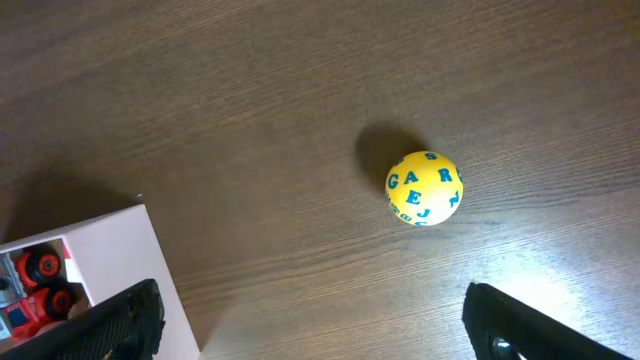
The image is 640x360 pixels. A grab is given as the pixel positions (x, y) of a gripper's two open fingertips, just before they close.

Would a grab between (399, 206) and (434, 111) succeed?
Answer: No

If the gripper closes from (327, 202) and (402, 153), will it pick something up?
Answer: No

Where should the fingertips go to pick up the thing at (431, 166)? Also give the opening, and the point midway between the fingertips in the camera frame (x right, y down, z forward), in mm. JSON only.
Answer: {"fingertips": [[391, 224], [450, 146]], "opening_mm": 86, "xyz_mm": [92, 7, 290]}

